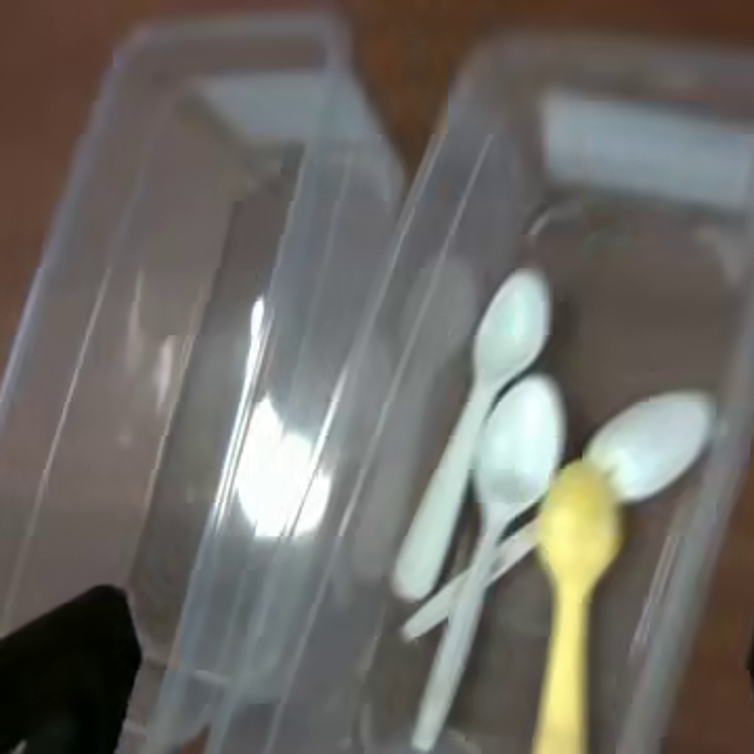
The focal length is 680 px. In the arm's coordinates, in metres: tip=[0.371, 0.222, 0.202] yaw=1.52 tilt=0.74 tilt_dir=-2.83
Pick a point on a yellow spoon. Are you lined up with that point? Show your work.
Yellow spoon: at (570, 587)
Going straight down, the gripper lands at: (595, 575)
Gap right in the image ≈ -0.011 m
Gap up in the image ≈ -0.005 m
Image right, in the arm's axes = (cos(yaw), sin(yaw)) = (cos(1.52), sin(1.52)) = (0.051, 0.999)
Image up, in the arm's axes = (-sin(yaw), cos(yaw)) = (-0.999, 0.051)
Move = gap right × image right + gap up × image up = -0.011 × (0.051, 0.999) + (-0.005) × (-0.999, 0.051) = (0.004, -0.011) m
Target = tip + move = (0.371, 0.222) + (0.004, -0.011) = (0.375, 0.211) m
Length of the move = √(0.004² + (-0.011)²) = 0.012 m
Lined up (within 0.02 m)? 0.012 < 0.02, so yes
